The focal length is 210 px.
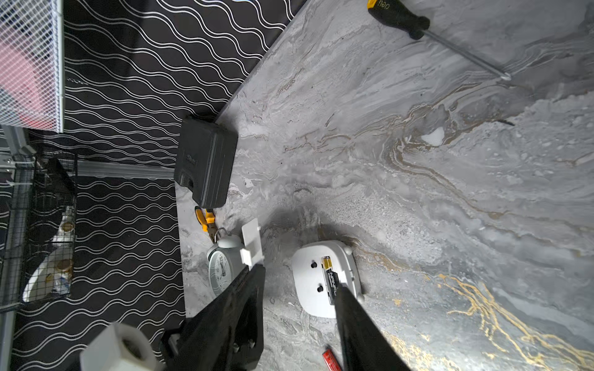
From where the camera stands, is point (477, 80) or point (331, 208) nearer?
point (477, 80)

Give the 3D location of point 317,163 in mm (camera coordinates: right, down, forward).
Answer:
(49, -29, 347)

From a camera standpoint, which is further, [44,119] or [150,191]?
[150,191]

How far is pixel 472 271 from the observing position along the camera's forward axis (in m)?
0.208

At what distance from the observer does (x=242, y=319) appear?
8.86 inches

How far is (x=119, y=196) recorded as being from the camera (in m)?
0.755

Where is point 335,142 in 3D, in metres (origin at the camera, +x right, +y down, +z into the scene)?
(0.074, -0.057, 0.324)

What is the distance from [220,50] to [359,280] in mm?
502

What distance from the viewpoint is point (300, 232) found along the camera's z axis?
36.6 cm

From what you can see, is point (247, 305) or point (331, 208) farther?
point (331, 208)

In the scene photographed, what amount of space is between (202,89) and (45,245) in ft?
1.972

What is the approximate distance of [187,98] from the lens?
56.7cm

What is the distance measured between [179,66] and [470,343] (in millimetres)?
645

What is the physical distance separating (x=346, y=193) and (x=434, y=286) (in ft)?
0.465

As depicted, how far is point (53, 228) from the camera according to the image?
1.977 ft

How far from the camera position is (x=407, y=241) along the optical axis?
0.249 metres

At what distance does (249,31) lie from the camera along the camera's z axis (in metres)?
0.441

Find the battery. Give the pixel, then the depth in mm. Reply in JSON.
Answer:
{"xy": [330, 276], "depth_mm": 278}
